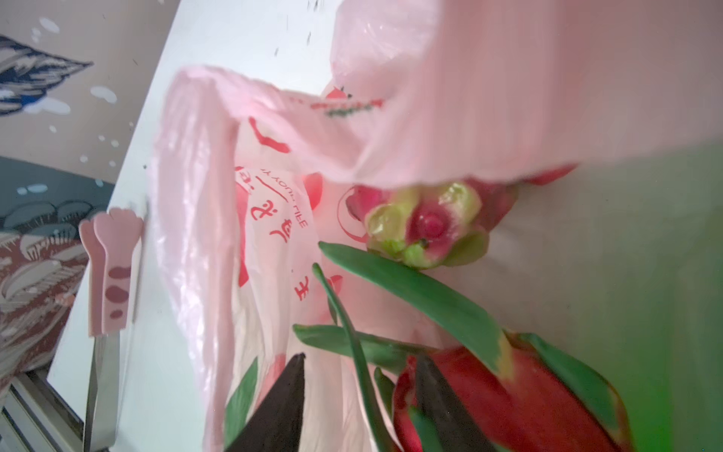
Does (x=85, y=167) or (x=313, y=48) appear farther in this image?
(x=85, y=167)

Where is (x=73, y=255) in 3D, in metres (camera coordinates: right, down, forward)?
(-0.424, 0.046, 0.373)

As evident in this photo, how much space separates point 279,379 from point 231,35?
37.2 centimetres

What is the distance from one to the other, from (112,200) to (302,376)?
0.408 m

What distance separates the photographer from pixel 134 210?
1.043ft

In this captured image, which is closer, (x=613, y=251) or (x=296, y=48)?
(x=613, y=251)

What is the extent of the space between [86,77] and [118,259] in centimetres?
25.3

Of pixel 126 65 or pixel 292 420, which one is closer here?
pixel 292 420

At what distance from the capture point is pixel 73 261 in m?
0.374

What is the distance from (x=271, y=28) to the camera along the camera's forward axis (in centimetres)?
28.6

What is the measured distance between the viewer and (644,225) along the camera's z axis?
15.1 centimetres

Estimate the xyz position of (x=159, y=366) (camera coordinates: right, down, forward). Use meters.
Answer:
(-0.210, 0.141, 0.263)

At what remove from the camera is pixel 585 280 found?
15.7 centimetres

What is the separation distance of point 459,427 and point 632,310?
0.160 metres

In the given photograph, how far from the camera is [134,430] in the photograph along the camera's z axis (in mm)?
262

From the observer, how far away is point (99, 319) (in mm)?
268

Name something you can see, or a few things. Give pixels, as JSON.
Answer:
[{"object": "magenta dragon fruit", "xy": [508, 399]}]

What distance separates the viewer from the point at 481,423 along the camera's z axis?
97 mm
